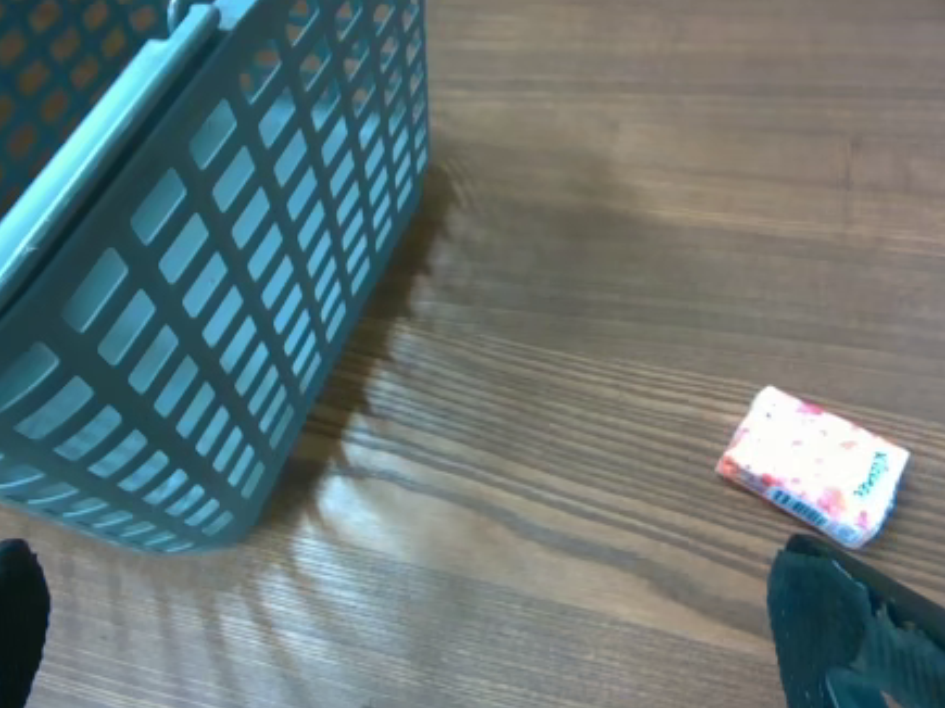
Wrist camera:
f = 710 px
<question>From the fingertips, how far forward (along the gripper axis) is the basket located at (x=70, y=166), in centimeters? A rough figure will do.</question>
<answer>11 centimeters</answer>
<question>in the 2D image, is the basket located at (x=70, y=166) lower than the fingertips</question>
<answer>no</answer>
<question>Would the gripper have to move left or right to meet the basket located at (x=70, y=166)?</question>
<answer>left</answer>
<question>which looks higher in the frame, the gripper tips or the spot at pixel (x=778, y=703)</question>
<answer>the gripper tips</answer>
